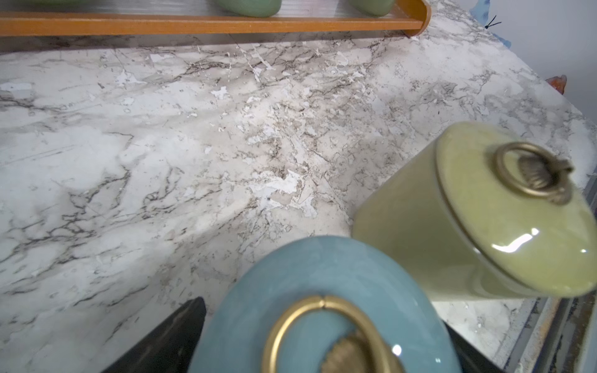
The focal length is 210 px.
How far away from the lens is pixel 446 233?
8.3cm

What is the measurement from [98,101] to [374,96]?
250 millimetres

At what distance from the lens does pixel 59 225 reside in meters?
0.112

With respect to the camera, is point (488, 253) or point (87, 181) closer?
point (488, 253)

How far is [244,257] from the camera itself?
130 mm

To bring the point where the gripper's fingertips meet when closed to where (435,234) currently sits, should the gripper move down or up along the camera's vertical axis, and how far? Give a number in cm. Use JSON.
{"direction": "up", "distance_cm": 3.3}

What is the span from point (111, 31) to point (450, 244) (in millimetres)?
247

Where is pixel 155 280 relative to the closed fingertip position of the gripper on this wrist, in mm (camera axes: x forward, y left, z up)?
(17, 79, 5)

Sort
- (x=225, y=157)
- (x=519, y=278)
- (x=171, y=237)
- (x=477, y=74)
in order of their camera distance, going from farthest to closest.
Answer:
(x=477, y=74) → (x=225, y=157) → (x=171, y=237) → (x=519, y=278)

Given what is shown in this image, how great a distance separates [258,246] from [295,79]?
16.4 centimetres

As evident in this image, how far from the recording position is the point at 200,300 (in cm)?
9.4

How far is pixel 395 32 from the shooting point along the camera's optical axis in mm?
331

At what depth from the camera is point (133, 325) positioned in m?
0.102

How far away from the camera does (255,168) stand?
0.159 metres

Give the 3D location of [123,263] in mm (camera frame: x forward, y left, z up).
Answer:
(112, 96, -37)

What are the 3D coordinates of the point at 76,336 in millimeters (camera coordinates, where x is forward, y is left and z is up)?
(96, 103, -63)

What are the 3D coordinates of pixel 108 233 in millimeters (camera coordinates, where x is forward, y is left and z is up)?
(116, 107, -23)

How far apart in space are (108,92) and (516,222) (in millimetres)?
242

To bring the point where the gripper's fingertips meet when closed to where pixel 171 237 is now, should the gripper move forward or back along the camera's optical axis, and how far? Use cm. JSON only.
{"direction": "forward", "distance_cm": 2.8}

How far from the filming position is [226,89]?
0.184m

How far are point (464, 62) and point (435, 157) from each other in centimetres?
40.1

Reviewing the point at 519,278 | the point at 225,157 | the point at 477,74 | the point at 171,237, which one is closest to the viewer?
the point at 519,278

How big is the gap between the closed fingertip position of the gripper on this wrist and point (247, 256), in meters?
0.050

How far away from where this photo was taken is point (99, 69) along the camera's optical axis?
157 mm

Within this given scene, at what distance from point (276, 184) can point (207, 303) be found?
0.083m

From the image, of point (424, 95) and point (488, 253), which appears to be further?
point (424, 95)

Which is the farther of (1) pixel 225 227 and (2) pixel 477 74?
(2) pixel 477 74
